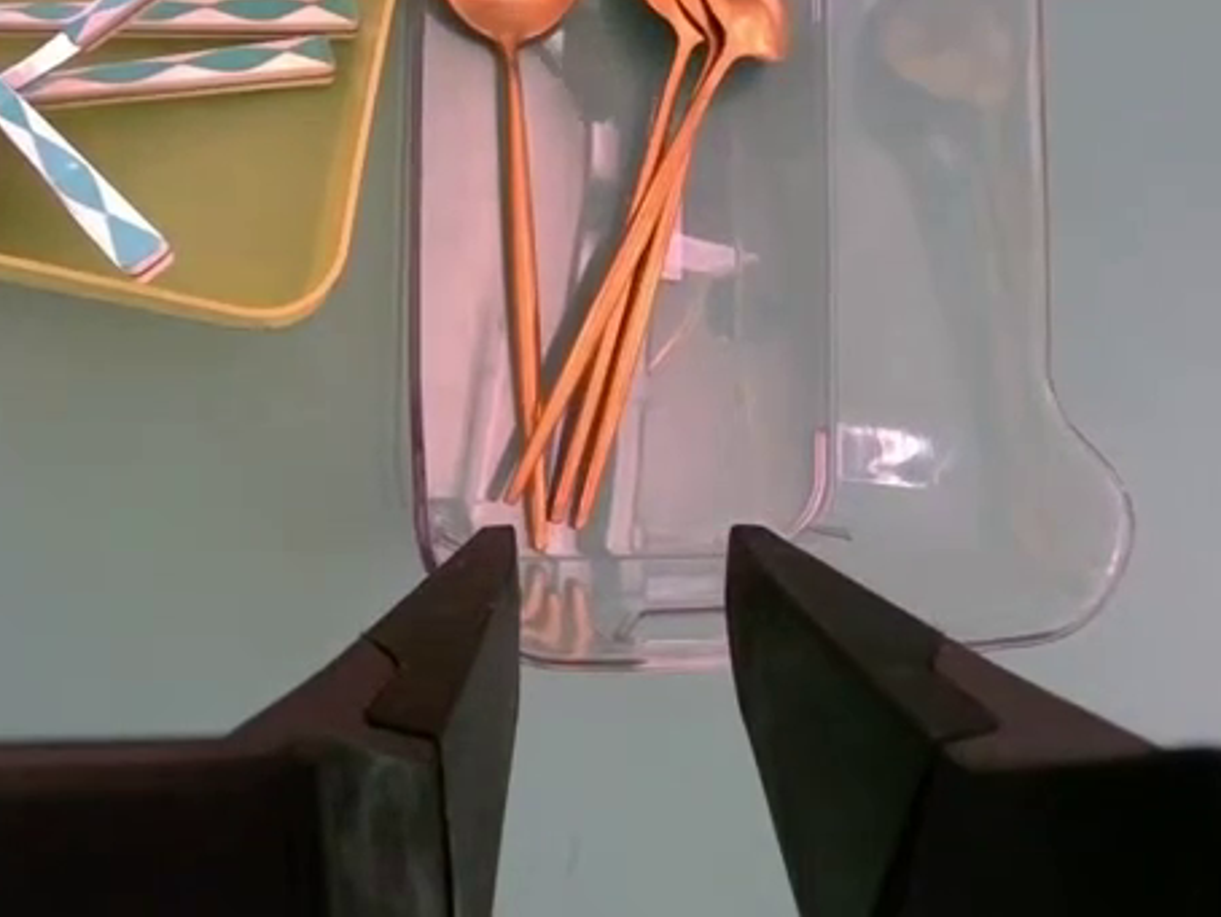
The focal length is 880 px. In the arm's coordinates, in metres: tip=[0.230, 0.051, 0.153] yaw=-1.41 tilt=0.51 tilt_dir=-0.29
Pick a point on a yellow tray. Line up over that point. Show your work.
Yellow tray: pixel (232, 165)
Where the gripper would land: (446, 541)
Gap right in the image ≈ -0.064 m
Gap up in the image ≈ 0.107 m
Image right, in the arm's axes = (cos(yaw), sin(yaw)) = (cos(-1.41), sin(-1.41)) = (0.160, -0.987)
Image up, in the arm's axes = (-sin(yaw), cos(yaw)) = (0.987, 0.160)
Move = gap right · image right + gap up · image up = -0.064 · (0.160, -0.987) + 0.107 · (0.987, 0.160) = (0.095, 0.080) m
Goal = tip + move = (0.230, 0.051) + (0.095, 0.080) = (0.325, 0.131) m
Distance to move = √(0.095² + 0.080²) = 0.124 m
Lined up to begin with (within 0.02 m)? 0.124 ≥ 0.02, so no
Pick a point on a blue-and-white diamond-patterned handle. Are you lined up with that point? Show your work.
Blue-and-white diamond-patterned handle: pixel (76, 38)
Where the gripper would land: (446, 541)
Gap right in the image ≈ -0.096 m
Gap up in the image ≈ 0.120 m
Image right, in the arm's axes = (cos(yaw), sin(yaw)) = (cos(-1.41), sin(-1.41)) = (0.160, -0.987)
Image up, in the arm's axes = (-sin(yaw), cos(yaw)) = (0.987, 0.160)
Move = gap right · image right + gap up · image up = -0.096 · (0.160, -0.987) + 0.120 · (0.987, 0.160) = (0.103, 0.114) m
Goal = tip + move = (0.230, 0.051) + (0.103, 0.114) = (0.333, 0.165) m
Distance to move = √(0.103² + 0.114²) = 0.154 m
Lined up (within 0.02 m)? 0.154 ≥ 0.02, so no
